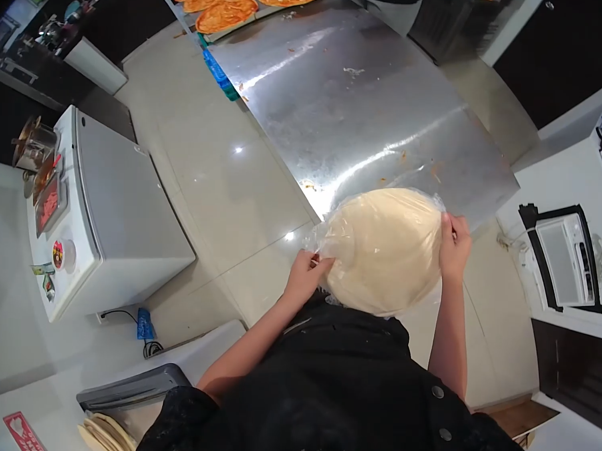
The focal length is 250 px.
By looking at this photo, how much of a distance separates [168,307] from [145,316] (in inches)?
8.60

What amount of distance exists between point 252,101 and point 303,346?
631 mm

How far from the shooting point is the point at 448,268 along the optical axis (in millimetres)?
352

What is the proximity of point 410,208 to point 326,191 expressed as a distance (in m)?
0.228

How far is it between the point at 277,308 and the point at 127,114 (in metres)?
2.012

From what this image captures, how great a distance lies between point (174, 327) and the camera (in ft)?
4.408

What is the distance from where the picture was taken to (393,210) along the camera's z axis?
0.399 meters

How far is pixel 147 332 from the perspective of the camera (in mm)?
1309

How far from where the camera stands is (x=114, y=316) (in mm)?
1145

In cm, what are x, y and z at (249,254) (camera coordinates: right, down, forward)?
(-29.6, 16.6, 139.2)

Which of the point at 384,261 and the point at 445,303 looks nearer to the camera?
the point at 445,303

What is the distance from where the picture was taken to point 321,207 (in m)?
0.573

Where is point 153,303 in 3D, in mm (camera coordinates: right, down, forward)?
(-996, 506, 1370)

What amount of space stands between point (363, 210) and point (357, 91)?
412mm

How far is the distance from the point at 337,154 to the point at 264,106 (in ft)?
0.816

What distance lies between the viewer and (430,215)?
1.277ft

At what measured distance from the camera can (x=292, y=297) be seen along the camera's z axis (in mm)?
390

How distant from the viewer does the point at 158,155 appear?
1.501 metres

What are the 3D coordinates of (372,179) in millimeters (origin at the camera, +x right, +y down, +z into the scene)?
(170, -112, 569)
